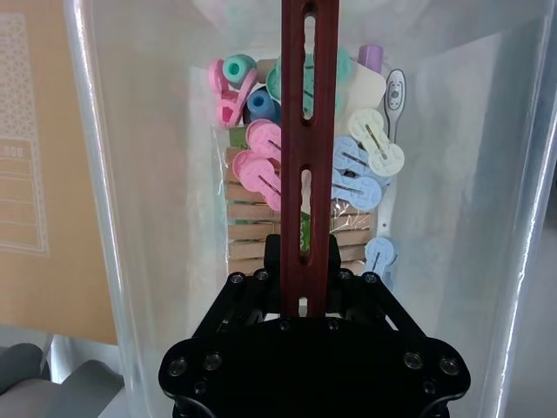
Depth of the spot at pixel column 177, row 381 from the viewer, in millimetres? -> 104 millimetres.
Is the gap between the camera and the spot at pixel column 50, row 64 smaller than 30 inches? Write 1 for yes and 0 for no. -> 1
